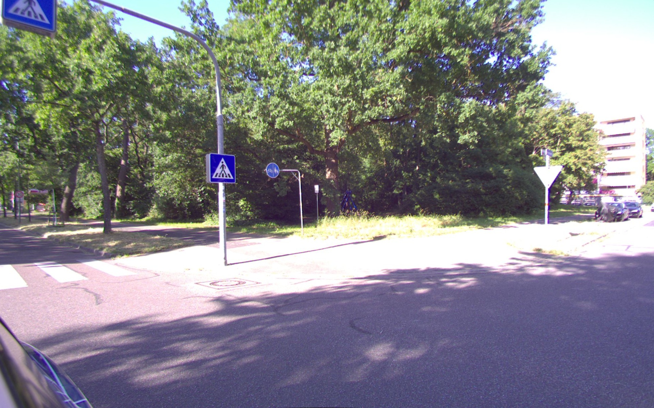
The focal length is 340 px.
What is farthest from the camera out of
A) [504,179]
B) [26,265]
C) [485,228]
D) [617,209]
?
[504,179]

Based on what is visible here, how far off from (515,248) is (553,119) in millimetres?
34094

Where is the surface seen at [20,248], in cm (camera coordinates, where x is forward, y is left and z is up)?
(1422, 1263, -185)

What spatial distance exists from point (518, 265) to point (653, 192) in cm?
7881

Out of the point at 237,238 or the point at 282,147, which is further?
the point at 282,147

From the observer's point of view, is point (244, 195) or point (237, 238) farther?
point (244, 195)

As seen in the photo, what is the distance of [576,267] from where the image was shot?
8.15m

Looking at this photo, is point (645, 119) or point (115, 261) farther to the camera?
point (645, 119)

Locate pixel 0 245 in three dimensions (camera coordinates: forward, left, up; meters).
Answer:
(15.28, 14.44, -1.85)

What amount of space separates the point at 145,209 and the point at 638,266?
119ft

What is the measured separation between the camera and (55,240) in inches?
669

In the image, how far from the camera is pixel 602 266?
8.23 metres

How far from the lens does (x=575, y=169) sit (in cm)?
3449

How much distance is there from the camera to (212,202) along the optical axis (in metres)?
46.0

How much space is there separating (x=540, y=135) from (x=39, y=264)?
2038 inches

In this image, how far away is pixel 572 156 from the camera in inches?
1381

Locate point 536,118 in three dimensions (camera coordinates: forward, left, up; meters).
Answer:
(16.55, -10.47, 3.98)

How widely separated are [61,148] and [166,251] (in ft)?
89.2

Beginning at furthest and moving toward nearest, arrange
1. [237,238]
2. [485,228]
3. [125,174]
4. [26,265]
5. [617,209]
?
[125,174]
[617,209]
[485,228]
[237,238]
[26,265]

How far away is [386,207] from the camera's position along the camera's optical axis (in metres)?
43.3

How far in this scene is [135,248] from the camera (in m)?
12.4

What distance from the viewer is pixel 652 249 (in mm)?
10856

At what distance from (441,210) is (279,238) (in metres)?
16.5
